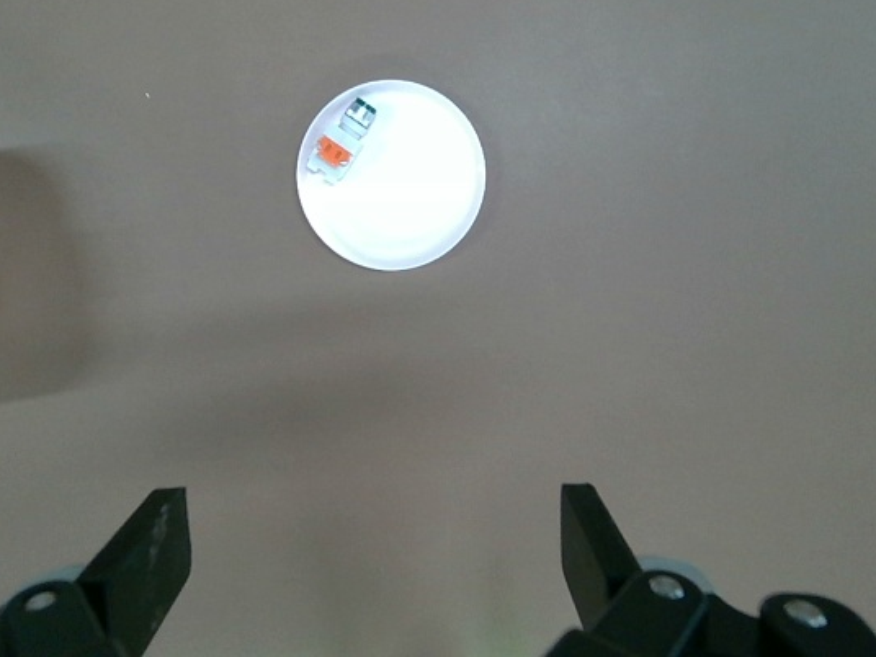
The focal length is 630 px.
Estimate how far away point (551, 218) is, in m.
0.636
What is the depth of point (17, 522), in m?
0.684
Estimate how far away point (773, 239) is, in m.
0.634
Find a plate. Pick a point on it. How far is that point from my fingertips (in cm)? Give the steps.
Where the fingertips would meet: at (375, 497), depth ≈ 16.4 cm
Plate: at (404, 206), depth ≈ 63.2 cm
Ahead = object depth - fingertip depth = 63.2 - 16.4 = 46.8 cm
Right of the fingertips ≈ -0.2 cm
Down from the fingertips ≈ -12.0 cm
Distance = √(ahead² + right² + down²) = √(46.8² + (-0.2)² + (-12.0)²) = 48.3 cm
